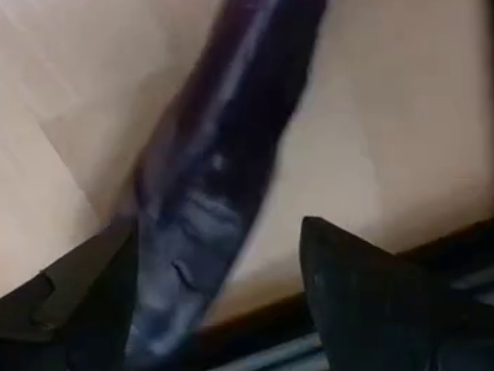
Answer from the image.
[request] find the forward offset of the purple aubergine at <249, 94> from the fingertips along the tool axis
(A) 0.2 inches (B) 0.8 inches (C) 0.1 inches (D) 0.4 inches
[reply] B
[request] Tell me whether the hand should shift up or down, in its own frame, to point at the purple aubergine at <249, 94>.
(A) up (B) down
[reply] A
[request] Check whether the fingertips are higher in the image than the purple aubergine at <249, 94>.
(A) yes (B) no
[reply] B
